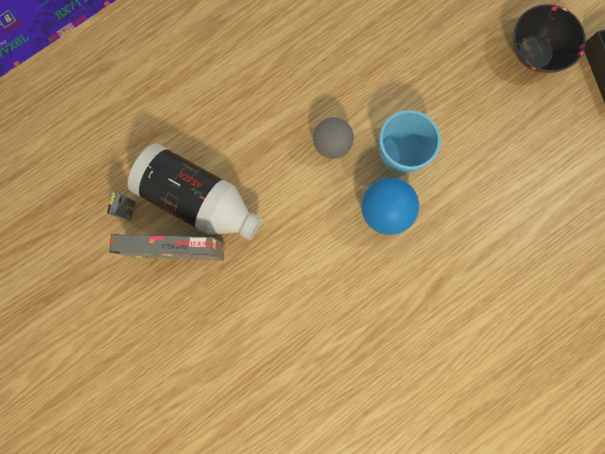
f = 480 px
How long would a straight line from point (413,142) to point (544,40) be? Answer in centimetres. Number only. 22.1
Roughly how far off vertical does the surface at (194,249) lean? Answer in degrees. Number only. 89
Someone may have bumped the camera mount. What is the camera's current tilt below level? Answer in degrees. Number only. 82
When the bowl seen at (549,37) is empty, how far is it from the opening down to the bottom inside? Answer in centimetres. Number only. 3.5
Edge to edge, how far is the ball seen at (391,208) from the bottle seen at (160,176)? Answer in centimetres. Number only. 11.7
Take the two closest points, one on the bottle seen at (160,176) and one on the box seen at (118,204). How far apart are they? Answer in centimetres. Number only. 0.8
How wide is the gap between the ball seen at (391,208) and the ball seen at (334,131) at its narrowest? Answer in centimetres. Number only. 5.0
